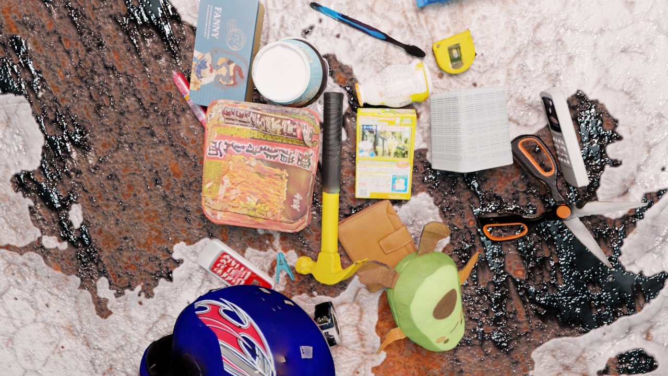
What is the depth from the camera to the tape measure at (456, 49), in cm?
70.3
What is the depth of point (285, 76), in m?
0.63
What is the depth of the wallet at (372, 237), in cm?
78.1
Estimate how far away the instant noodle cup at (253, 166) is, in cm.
70.8
